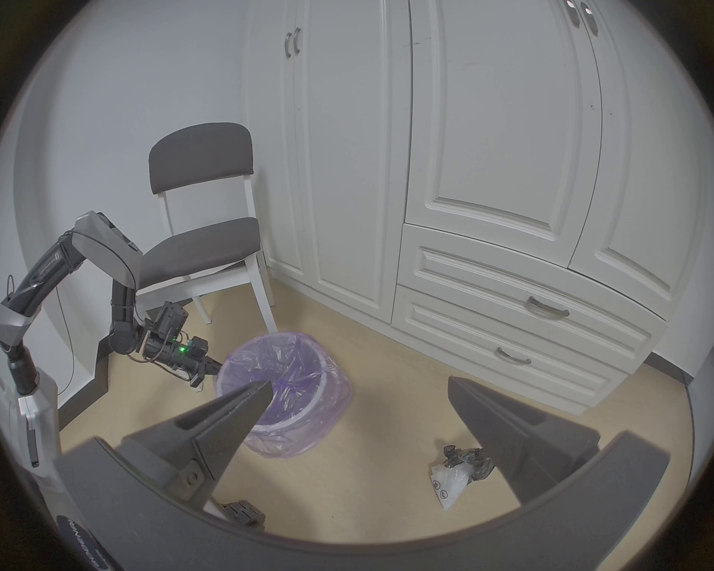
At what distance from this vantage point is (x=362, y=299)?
0.709 meters

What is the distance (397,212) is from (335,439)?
2.026ft

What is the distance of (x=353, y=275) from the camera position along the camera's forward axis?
0.676m

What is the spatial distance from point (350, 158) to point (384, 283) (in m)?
0.384

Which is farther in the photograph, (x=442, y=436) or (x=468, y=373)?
(x=468, y=373)

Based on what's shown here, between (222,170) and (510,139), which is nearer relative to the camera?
(510,139)

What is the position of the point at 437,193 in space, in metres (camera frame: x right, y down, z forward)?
(0.183, -0.210, 0.392)

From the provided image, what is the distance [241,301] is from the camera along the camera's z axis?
911mm

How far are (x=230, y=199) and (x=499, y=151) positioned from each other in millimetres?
1206

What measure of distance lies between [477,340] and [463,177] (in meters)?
0.433

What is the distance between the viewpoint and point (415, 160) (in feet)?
1.245

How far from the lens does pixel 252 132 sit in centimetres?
63.6

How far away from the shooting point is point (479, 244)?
0.379 meters

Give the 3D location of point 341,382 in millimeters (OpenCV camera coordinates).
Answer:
(-32, 204, 379)

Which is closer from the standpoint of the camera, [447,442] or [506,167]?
[506,167]

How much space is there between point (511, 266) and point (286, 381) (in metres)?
0.552

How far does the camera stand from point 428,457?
1.224ft

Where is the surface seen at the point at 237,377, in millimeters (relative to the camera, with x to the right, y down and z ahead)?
(-256, 198, 349)

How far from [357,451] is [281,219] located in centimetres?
87.2

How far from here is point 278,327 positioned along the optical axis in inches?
30.55

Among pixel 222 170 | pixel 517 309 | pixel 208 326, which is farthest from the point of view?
pixel 208 326

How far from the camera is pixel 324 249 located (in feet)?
2.318

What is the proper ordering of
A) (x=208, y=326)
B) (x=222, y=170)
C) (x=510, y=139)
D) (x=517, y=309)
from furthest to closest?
(x=208, y=326), (x=222, y=170), (x=517, y=309), (x=510, y=139)
